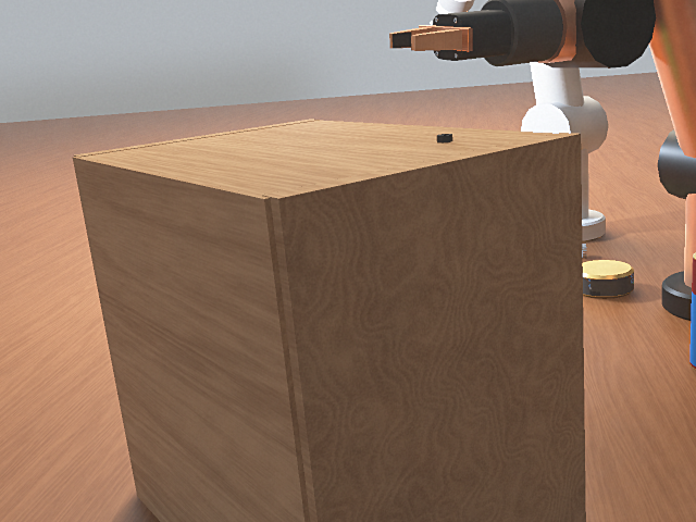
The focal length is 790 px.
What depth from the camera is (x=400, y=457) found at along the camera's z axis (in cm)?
46.7

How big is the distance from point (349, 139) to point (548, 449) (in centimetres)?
26.8

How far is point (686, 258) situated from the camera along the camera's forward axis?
101.8cm

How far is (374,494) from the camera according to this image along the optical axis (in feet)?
1.507

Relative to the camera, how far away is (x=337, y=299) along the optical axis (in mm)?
420

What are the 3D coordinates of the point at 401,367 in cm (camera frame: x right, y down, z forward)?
(3.1, 6.1, 45.5)

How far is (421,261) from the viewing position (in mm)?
450

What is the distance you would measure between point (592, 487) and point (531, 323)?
232 mm

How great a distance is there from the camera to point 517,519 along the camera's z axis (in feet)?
1.777

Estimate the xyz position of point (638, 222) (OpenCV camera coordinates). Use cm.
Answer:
(56.1, -7.5, 149.7)

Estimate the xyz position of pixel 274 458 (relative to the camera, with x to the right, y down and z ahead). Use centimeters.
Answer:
(-4.2, 11.4, 45.7)

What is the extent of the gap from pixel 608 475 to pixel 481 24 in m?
0.458

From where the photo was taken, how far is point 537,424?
0.537m

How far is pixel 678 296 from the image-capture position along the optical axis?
1002 mm

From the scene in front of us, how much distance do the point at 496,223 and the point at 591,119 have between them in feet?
3.214

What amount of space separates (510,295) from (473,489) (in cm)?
13.0

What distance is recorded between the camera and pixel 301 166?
1.589ft
